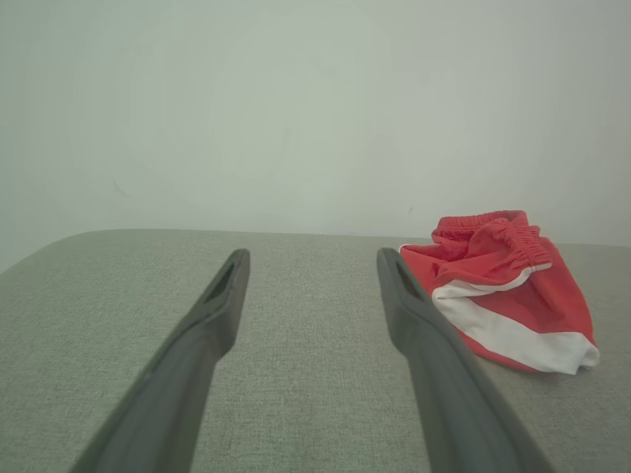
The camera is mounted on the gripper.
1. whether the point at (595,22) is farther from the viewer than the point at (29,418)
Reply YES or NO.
YES
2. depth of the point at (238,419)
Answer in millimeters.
214 mm
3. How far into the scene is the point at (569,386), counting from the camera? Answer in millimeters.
254 mm
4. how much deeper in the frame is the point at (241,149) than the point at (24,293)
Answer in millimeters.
278 mm
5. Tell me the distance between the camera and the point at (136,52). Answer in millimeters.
532 mm
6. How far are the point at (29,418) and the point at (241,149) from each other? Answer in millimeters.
504 mm
